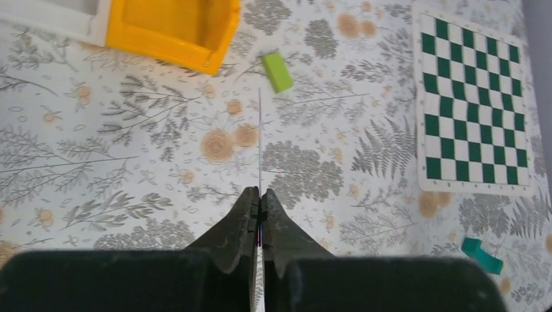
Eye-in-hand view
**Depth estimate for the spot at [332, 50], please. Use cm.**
Somewhere near 50.8cm.

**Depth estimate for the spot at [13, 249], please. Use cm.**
Somewhere near 30.9cm.

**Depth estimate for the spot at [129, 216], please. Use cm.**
Somewhere near 35.8cm.

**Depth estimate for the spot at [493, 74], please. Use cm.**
Somewhere near 68.6cm.

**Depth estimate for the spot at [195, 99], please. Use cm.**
Somewhere near 40.4cm.

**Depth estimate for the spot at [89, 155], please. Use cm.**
Somewhere near 34.6cm.

